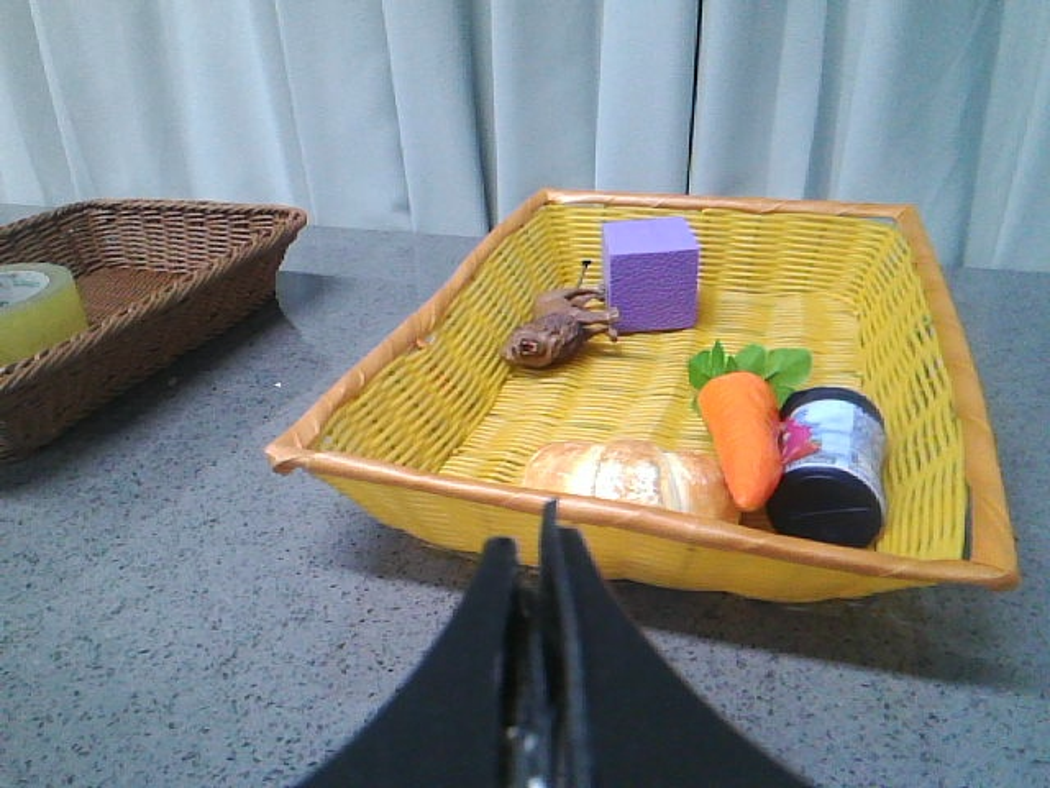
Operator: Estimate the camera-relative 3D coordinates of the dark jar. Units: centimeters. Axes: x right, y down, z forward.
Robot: (13.1, 3.8, 34.3)
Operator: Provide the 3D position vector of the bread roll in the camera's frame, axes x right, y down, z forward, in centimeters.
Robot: (4.5, 4.1, 33.1)
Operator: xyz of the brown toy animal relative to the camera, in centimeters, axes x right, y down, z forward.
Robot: (2.0, -2.9, 51.6)
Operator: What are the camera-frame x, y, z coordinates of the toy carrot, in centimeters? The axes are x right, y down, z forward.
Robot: (10.1, 2.5, 35.6)
